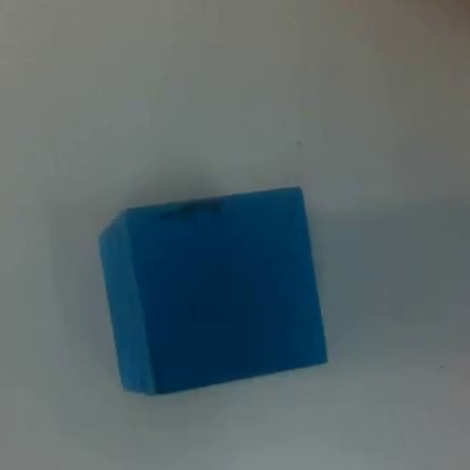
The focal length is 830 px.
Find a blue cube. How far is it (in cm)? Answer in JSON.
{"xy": [213, 301], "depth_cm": 22.0}
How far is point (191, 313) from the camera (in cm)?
21.9
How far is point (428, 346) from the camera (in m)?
0.289
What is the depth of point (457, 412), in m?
0.291
